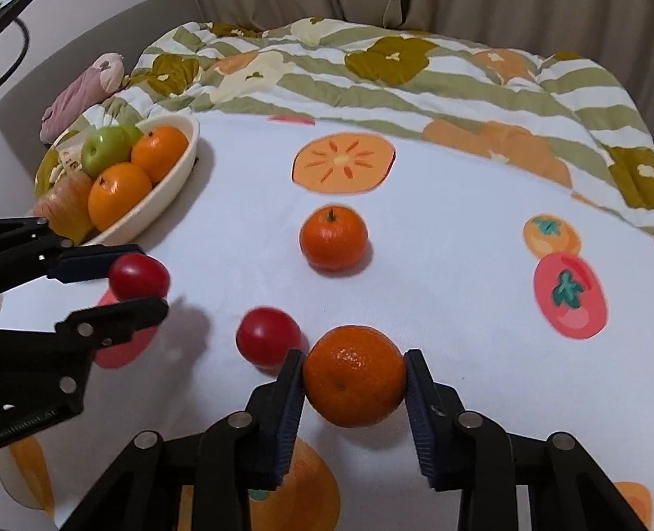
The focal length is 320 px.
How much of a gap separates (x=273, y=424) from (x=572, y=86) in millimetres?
992

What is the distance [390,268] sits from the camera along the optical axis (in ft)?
0.608

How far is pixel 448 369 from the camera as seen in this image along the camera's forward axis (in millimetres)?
147

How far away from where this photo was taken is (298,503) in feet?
0.395

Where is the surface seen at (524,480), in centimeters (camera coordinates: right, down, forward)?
(5.0, 5.6, 5.7)

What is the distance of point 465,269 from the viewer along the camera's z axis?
0.177 metres

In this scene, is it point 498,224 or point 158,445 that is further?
point 498,224

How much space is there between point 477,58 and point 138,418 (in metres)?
1.017

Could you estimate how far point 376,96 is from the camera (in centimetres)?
64.0

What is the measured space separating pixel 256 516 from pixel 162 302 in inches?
4.55

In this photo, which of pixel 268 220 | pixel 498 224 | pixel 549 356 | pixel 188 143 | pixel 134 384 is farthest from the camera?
pixel 188 143

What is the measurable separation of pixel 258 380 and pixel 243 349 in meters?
0.021

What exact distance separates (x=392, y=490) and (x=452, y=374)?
6.5 centimetres

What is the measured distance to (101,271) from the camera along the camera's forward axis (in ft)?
0.477

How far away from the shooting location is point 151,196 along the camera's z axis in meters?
0.211

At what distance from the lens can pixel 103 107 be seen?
780 millimetres

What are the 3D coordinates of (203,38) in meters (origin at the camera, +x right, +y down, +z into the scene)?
(-0.529, -0.940, 1.009)

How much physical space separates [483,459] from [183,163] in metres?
0.265

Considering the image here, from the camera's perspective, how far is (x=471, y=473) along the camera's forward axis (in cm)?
5.8

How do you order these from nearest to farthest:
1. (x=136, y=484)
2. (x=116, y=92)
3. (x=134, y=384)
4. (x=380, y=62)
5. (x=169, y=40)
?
(x=136, y=484), (x=134, y=384), (x=380, y=62), (x=116, y=92), (x=169, y=40)

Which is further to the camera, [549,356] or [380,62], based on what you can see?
[380,62]

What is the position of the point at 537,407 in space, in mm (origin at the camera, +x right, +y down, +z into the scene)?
(106, 72, 125)
